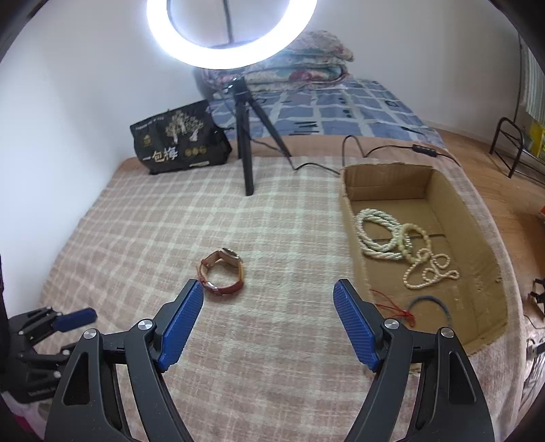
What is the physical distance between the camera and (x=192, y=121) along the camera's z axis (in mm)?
379

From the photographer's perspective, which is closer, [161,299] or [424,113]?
[161,299]

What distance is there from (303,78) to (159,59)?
66.4 centimetres

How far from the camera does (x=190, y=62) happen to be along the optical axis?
0.803 feet

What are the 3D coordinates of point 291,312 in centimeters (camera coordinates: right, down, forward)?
(2.0, 9.8, 21.0)

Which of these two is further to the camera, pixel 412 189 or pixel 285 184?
pixel 285 184

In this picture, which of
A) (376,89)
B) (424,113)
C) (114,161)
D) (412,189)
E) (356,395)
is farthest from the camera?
(424,113)

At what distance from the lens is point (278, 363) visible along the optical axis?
17.5cm

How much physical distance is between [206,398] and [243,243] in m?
0.20

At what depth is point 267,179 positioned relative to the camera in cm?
37.8

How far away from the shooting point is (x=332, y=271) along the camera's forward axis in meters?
0.24

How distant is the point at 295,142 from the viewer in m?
0.46

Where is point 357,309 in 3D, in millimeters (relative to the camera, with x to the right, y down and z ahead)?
(38, 39, 81)

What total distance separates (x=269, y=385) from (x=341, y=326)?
9.5cm

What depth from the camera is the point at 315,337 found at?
0.611 ft

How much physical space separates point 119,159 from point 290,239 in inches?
24.81

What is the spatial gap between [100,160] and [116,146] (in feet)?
0.26

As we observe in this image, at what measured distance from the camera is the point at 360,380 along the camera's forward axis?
0.15m

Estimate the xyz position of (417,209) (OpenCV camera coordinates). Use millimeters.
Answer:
(225, -19, 270)

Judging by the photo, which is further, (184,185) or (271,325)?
(184,185)

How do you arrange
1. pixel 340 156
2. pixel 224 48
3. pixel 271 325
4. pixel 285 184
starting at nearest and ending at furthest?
pixel 271 325 < pixel 224 48 < pixel 285 184 < pixel 340 156

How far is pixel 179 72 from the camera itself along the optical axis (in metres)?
0.74

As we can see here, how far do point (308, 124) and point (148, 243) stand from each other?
1.684 feet
